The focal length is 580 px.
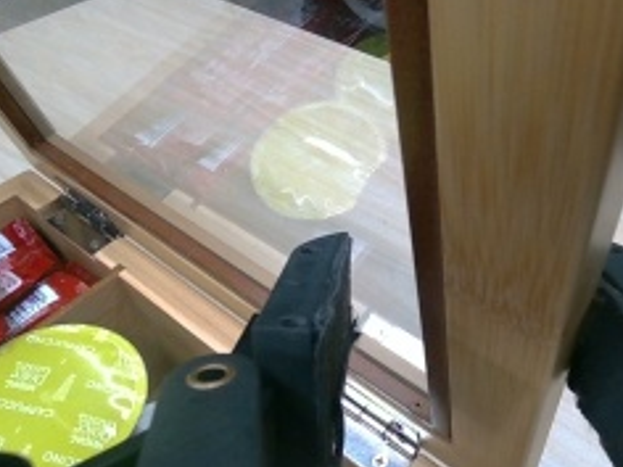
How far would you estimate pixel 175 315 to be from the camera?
19.4 centimetres

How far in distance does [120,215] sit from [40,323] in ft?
0.151

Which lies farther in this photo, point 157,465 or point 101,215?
point 101,215

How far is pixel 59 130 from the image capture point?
22.9cm

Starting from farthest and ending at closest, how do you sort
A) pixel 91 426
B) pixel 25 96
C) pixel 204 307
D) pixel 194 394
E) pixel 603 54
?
pixel 25 96 > pixel 204 307 > pixel 91 426 > pixel 194 394 > pixel 603 54

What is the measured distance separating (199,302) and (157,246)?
2.8 cm

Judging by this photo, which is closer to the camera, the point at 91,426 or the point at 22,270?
the point at 91,426

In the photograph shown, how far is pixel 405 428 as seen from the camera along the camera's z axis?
6.16 inches

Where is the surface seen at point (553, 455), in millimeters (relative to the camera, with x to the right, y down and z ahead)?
(96, 89, 216)

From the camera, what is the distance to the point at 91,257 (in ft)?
0.732

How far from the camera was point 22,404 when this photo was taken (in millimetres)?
178

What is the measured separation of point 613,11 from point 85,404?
175 mm

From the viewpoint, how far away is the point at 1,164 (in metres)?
0.396

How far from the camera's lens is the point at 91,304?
0.207 metres

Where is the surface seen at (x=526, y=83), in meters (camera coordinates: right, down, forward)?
(0.019, -0.013, 0.047)

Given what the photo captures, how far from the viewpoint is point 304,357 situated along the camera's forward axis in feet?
0.222

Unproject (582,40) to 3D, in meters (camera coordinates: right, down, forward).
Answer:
(0.021, -0.015, 0.042)

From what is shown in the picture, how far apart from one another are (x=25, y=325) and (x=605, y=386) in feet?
0.627

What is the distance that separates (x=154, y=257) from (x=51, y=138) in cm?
6.9

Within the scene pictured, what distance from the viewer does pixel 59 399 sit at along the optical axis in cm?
17.9

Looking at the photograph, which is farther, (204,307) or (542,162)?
(204,307)

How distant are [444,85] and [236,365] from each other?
39mm

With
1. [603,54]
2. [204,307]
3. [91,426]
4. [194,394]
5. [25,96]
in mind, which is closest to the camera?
[603,54]
